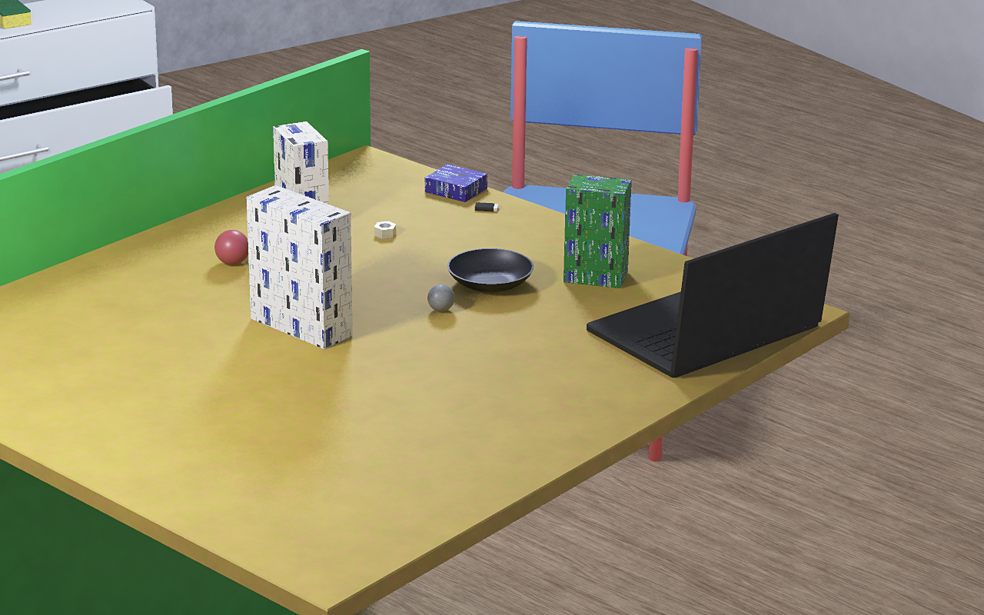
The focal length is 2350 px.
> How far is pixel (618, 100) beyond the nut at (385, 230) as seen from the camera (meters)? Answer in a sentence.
Pixel (618, 100) is farther by 1.36 m.
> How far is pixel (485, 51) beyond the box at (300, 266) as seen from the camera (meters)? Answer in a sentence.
Pixel (485, 51) is farther by 4.11 m.
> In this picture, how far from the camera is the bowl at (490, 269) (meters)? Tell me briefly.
Approximately 3.77 m.
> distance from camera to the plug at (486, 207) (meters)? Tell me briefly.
Close to 4.00 m.
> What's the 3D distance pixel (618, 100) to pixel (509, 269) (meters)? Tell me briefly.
roughly 1.55 m
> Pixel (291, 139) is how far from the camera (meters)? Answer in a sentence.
I'd say 3.85 m.
